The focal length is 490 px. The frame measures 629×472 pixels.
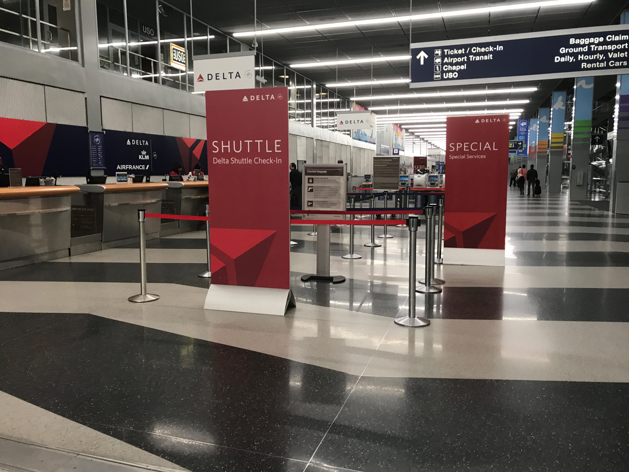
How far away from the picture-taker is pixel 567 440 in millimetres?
2387

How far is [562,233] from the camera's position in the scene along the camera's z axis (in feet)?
35.6

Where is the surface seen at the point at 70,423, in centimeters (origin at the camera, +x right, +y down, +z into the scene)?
(-132, 101, 262)

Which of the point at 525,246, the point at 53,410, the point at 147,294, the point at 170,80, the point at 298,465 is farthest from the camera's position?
the point at 170,80

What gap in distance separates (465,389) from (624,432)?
83 cm

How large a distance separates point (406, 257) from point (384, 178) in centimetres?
560

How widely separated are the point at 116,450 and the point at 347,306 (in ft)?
9.68

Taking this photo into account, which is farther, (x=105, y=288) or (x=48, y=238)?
(x=48, y=238)

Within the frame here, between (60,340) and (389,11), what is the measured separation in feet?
43.6

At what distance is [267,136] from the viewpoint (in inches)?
180

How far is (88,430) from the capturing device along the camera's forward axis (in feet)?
8.34

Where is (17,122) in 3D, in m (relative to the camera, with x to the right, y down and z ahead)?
(-6.14, -2.34, 10.02)

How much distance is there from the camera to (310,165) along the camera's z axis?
234 inches

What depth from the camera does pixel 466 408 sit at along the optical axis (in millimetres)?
2744

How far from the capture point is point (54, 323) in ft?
14.5

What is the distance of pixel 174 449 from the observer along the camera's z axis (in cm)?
234

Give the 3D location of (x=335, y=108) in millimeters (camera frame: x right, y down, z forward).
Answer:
(1284, -7938, 30125)

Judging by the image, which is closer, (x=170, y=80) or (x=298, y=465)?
(x=298, y=465)

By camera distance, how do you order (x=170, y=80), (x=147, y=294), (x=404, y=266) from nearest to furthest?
(x=147, y=294)
(x=404, y=266)
(x=170, y=80)

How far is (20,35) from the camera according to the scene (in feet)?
35.7

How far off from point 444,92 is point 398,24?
11.4 m

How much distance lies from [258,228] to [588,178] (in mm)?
25388

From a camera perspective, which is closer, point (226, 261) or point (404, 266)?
point (226, 261)
